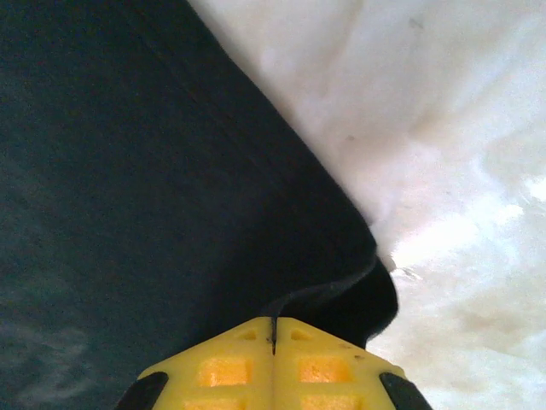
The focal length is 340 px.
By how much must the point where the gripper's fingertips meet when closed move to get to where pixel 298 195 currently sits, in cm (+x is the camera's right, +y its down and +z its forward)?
(0.9, -4.1, 3.7)

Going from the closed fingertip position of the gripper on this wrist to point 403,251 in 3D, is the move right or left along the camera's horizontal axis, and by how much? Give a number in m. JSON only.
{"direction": "right", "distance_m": 0.050}

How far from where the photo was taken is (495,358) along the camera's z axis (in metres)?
0.135

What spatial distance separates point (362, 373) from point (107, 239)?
0.148 m

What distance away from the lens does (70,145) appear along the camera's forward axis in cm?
15.2

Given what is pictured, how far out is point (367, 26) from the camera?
10.3cm

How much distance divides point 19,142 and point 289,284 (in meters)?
0.145

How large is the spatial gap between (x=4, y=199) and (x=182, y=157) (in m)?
0.114

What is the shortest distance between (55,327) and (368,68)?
23.2cm

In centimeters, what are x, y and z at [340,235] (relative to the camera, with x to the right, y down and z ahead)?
(2.6, 1.0, 13.2)

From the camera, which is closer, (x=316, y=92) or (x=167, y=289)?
(x=316, y=92)

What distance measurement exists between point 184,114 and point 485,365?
0.160m

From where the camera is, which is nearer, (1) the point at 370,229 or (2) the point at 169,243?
(1) the point at 370,229

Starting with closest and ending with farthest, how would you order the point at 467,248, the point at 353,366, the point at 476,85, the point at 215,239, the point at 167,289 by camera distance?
the point at 353,366 → the point at 476,85 → the point at 467,248 → the point at 215,239 → the point at 167,289

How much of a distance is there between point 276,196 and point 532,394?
5.23 inches

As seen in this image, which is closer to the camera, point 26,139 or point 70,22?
point 70,22

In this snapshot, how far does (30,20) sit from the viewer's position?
5.22 inches

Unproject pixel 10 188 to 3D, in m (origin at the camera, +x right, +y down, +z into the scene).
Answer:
(-0.137, -0.011, 0.173)

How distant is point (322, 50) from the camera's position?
0.109m

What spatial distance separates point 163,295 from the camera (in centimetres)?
17.3

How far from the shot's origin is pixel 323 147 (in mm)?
122

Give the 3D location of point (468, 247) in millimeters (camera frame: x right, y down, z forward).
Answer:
(71, 14, 121)

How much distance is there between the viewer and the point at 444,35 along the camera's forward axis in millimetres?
98

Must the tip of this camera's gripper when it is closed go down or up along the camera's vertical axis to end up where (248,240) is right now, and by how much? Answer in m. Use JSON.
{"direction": "up", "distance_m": 0.022}

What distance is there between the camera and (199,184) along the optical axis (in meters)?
0.141

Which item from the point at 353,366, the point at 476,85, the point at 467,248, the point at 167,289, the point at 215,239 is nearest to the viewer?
the point at 353,366

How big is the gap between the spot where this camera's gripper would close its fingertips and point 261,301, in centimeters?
6.2
